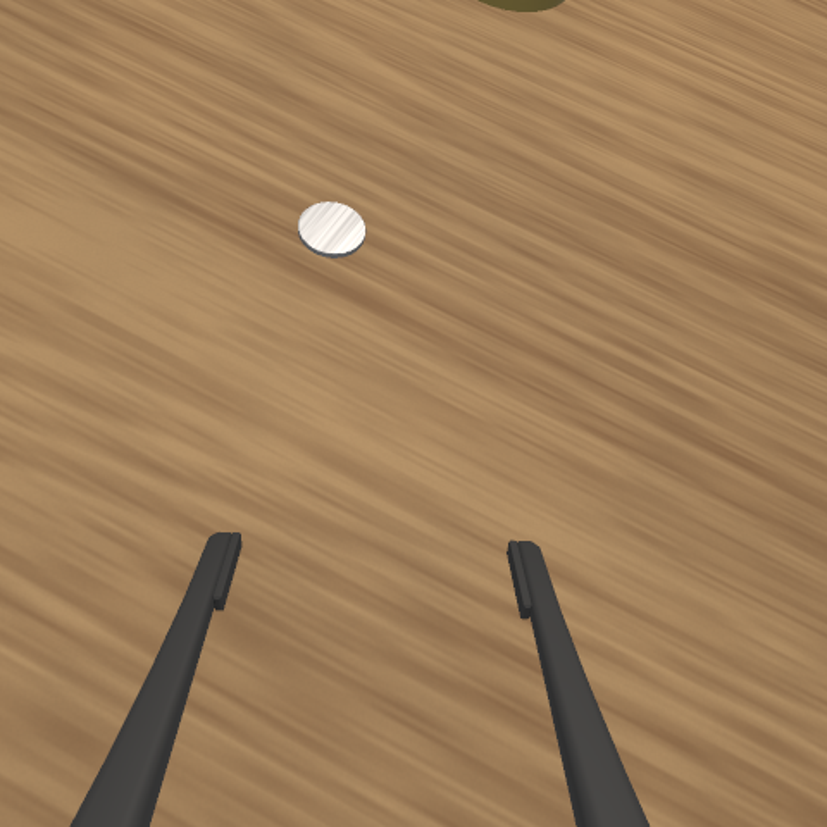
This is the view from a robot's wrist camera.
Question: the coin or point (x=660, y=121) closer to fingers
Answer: The coin.

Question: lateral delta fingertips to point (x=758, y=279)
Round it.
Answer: Right: 13 centimetres.

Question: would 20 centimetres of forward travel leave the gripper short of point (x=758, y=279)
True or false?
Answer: False.

